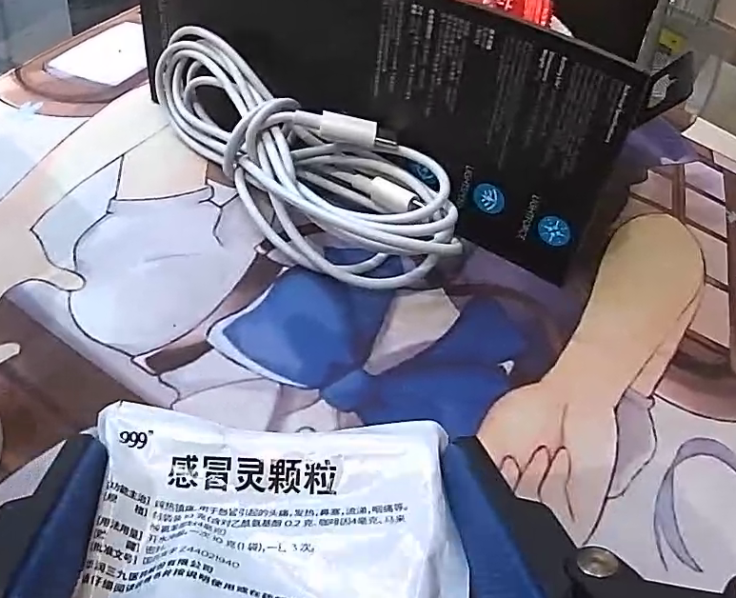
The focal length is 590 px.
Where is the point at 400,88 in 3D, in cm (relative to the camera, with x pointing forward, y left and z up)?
(16.3, -1.1, 6.1)

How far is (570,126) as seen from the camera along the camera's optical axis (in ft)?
0.469

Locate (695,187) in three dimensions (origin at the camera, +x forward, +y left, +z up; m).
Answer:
(0.233, -0.151, 0.050)

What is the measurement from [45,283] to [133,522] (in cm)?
8.7

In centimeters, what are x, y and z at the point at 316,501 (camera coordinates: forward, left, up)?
(11.0, 0.9, -4.0)

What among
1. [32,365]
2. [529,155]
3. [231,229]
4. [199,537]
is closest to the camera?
[199,537]

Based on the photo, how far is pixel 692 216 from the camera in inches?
8.53

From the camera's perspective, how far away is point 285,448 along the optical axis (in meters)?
0.120

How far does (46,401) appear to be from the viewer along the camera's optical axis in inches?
5.04

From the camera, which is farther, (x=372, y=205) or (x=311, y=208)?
(x=372, y=205)

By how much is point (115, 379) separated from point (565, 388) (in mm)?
118

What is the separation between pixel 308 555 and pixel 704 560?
0.335 feet

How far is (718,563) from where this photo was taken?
4.74 inches

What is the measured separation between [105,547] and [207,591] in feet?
0.077

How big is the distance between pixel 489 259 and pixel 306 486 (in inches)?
3.87

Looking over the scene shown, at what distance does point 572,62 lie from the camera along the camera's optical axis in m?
0.132

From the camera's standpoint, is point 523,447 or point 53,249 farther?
point 53,249

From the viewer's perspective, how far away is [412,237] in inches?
6.03

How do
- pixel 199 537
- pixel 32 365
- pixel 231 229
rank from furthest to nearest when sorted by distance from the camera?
pixel 231 229, pixel 32 365, pixel 199 537

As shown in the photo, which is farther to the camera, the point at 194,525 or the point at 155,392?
the point at 155,392

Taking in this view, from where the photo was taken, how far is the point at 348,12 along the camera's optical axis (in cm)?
15.5

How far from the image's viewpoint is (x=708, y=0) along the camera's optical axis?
1419 millimetres

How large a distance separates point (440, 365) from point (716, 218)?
6.20 inches
